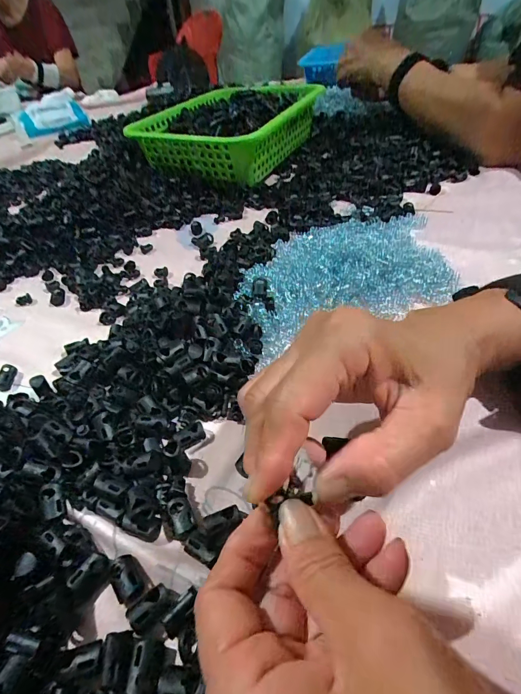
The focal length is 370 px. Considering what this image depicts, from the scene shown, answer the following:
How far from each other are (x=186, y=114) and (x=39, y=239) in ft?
1.023

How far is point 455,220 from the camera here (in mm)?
425

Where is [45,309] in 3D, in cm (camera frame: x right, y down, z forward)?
(-21.9, -3.9, 37.9)

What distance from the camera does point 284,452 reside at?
155 millimetres

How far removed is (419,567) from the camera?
18.5cm

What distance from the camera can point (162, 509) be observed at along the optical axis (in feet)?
0.690

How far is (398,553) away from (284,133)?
21.64 inches

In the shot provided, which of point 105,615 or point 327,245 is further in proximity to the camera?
point 327,245

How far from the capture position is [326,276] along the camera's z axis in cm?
33.8

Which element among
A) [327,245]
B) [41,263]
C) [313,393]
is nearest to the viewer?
[313,393]

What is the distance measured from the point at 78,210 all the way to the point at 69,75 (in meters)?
1.164

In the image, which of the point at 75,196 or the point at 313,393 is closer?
the point at 313,393

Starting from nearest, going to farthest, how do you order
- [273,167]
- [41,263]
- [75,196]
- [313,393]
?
[313,393] → [41,263] → [75,196] → [273,167]

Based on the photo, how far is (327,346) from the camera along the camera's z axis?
162 millimetres

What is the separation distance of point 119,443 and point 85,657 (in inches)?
4.11

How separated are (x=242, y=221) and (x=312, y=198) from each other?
3.79 inches

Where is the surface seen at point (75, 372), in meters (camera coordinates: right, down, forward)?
(-0.137, 0.019, 0.274)

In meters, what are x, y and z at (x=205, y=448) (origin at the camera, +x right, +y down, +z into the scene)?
(-0.036, 0.066, 0.244)

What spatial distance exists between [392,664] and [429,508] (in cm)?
11.8

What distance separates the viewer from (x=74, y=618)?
179 mm

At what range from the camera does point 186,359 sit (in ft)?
0.861

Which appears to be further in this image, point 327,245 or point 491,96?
point 491,96

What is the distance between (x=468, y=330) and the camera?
20.0 centimetres
